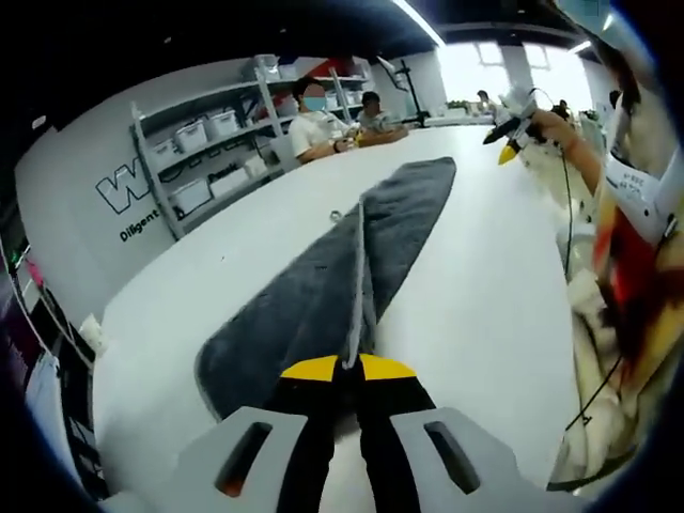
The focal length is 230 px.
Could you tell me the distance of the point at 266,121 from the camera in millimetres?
2126

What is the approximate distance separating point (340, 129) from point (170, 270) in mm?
1503

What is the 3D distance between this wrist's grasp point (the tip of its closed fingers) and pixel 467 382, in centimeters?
10.4

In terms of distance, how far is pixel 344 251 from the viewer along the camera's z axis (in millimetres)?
323

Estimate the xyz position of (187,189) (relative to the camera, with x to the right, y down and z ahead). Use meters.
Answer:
(-1.577, -0.667, 1.777)

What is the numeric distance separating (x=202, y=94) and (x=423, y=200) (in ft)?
8.024

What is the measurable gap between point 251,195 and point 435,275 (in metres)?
1.056

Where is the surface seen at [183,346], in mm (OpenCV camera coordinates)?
(-237, 131, 247)

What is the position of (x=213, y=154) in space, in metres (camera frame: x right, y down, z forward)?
(-1.657, -1.275, 2.259)

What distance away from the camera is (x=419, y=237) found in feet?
0.986

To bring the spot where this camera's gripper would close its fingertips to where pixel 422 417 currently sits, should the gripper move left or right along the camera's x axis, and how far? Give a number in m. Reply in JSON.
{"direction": "right", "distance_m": 0.029}

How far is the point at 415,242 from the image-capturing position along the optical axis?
0.965 ft

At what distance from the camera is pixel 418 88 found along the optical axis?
4.221 meters

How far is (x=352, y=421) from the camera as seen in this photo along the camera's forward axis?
135mm

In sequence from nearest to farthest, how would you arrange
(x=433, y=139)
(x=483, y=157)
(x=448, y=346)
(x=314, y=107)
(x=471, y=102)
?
(x=448, y=346) → (x=483, y=157) → (x=433, y=139) → (x=314, y=107) → (x=471, y=102)

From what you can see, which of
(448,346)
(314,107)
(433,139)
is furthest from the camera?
(314,107)

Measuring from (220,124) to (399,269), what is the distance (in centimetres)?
238.5

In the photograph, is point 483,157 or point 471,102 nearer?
point 483,157

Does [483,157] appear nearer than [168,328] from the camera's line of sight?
No

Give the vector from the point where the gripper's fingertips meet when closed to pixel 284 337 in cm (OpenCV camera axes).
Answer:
(-6.1, 3.2, 9.3)

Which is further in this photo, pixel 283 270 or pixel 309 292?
pixel 283 270

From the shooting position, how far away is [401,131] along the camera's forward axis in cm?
130.3

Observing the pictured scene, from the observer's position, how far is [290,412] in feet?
0.208

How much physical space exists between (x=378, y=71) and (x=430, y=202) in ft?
19.439

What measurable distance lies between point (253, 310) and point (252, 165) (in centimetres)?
261.8

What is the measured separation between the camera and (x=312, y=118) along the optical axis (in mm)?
1413

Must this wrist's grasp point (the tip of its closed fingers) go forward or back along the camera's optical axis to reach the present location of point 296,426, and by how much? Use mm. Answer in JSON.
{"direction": "back", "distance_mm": 67}
